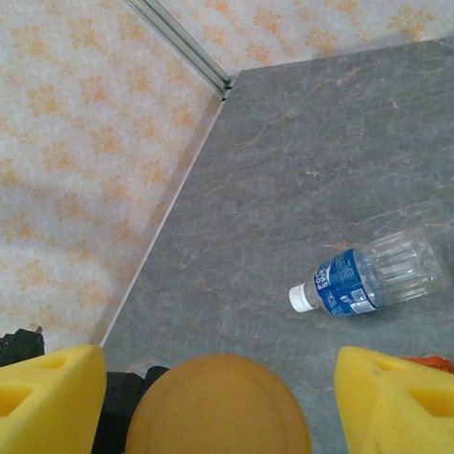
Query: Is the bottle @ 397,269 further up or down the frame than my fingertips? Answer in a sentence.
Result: The bottle @ 397,269 is further up in the frame.
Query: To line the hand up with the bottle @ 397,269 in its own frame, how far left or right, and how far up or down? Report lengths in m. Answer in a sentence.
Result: Shift 0.169 m to the right and 0.119 m down.
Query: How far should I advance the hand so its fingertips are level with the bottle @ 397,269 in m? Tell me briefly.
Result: The bottle @ 397,269: 0.227 m.
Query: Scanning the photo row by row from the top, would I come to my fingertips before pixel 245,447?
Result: Yes.
